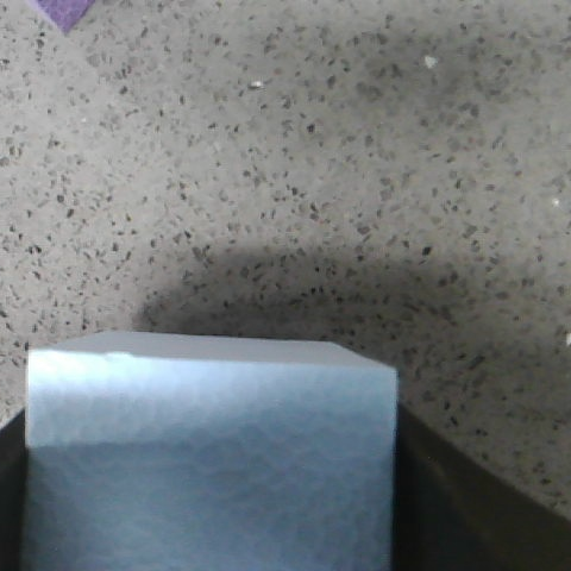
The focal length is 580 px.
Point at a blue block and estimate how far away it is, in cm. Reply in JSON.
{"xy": [187, 452], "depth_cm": 9.5}
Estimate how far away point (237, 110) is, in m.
0.166
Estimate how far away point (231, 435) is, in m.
0.095
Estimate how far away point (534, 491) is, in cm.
15.3
